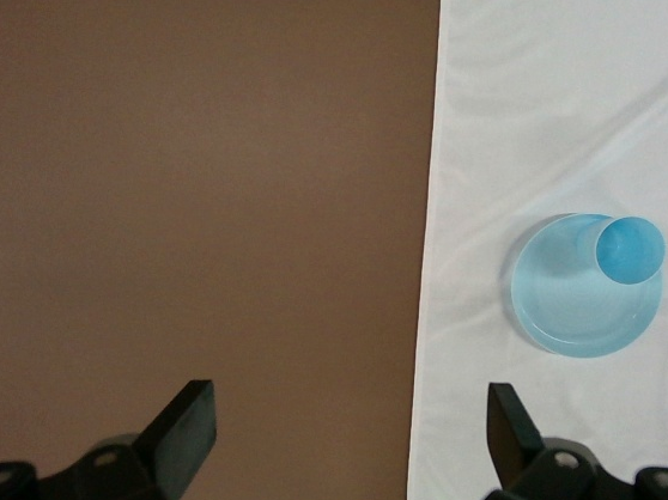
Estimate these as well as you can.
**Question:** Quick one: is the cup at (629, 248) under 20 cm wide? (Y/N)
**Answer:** Y

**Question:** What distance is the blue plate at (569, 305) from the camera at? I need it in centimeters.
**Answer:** about 58.6 cm

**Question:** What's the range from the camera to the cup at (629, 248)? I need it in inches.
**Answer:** about 21.3 in

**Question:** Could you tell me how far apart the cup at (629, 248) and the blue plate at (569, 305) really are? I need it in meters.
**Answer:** about 0.101 m

